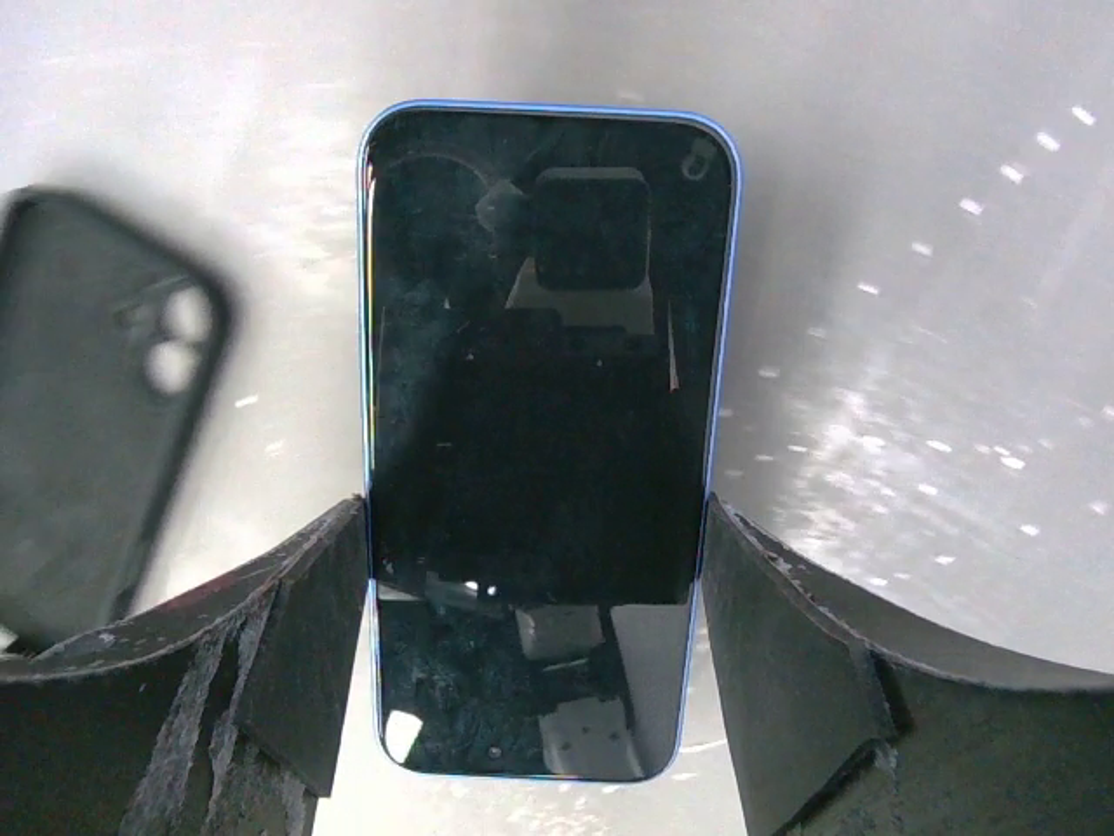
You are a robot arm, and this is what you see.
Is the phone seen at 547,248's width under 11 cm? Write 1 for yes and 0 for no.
1
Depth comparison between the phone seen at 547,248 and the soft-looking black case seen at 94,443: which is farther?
the soft-looking black case
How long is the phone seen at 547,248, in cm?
around 14.5 cm
